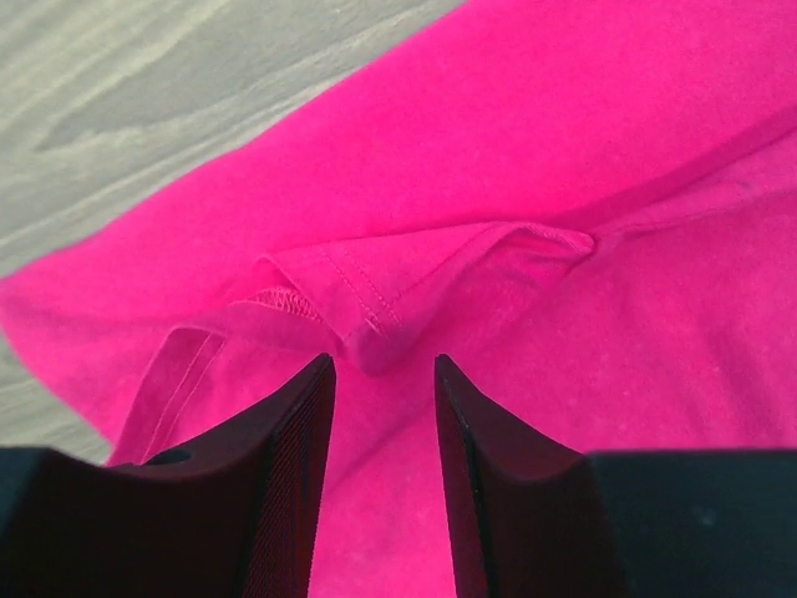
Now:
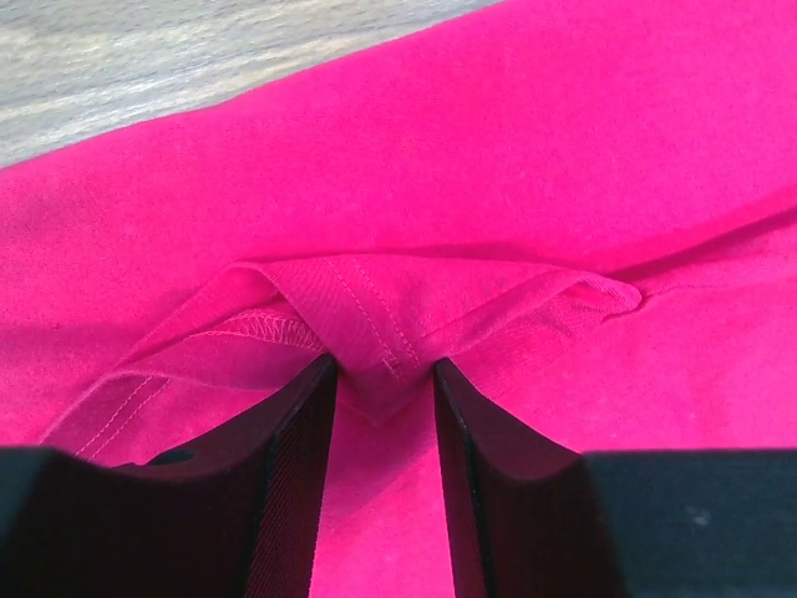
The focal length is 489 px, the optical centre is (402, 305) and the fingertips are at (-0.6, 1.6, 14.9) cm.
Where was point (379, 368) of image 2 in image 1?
[365, 328]
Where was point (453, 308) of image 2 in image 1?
[420, 270]
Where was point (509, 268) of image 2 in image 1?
[465, 230]
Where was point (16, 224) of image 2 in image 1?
[132, 247]
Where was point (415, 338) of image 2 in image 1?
[391, 299]
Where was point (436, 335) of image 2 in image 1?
[408, 294]
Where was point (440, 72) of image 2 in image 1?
[392, 88]
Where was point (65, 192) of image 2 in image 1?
[157, 222]
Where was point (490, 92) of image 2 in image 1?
[435, 94]
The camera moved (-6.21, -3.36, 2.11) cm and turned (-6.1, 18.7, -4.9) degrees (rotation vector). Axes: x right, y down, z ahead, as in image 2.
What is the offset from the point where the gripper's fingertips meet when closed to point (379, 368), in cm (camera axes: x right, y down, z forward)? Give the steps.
Match in image 1: (365, 328)
Lens distortion: small
Without the rotation = (365, 328) rotated by (6.1, -18.7, 4.9) degrees = (194, 264)
Parallax in x = 194 − 379 = -185 px
Pixels from centre = 194 − 402 = -208 px
Depth = (focal length × move right − pixels from centre × move ahead) ÷ parallax = (489 × (-6.21) − (-208) × 2.11) ÷ (-185) = (-3036.69 − (-438.88)) ÷ (-185) = -2597.81 ÷ (-185) = 14.0 cm
Right of the camera = (x − centre x) × depth ÷ focal length = (379 − 402) × 14.0 ÷ 489 = -0.7 cm
Down from the camera = (y − centre y) × depth ÷ focal length = (368 − 305) × 14.0 ÷ 489 = 1.8 cm
From the fingertips = (right, down, depth) − fingertips = (-0.7, 1.8, 14.0) − (-0.6, 1.6, 14.9) = (-0.1, 0.2, -0.9) cm
Would closing now pinch that exact spot? yes
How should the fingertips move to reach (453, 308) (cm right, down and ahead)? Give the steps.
Match in image 1: (420, 270)
Lens distortion: small
Without the rotation = (420, 270) rotated by (6.1, -18.7, 4.9) degrees = (261, 209)
Parallax in x = 261 − 453 = -192 px
Pixels from centre = 261 − 402 = -141 px
Depth = (focal length × move right − pixels from centre × move ahead) ÷ parallax = (489 × (-6.21) − (-141) × 2.11) ÷ (-192) = (-3036.69 − (-297.51)) ÷ (-192) = -2739.18 ÷ (-192) = 14.3 cm
Right of the camera = (x − centre x) × depth ÷ focal length = (453 − 402) × 14.3 ÷ 489 = 1.5 cm
Down from the camera = (y − centre y) × depth ÷ focal length = (308 − 305) × 14.3 ÷ 489 = 0.1 cm
From the fingertips = (right, down, depth) − fingertips = (1.5, 0.1, 14.3) − (-0.6, 1.6, 14.9) = (2.1, -1.5, -0.6) cm
Would closing now pinch that exact spot? maybe
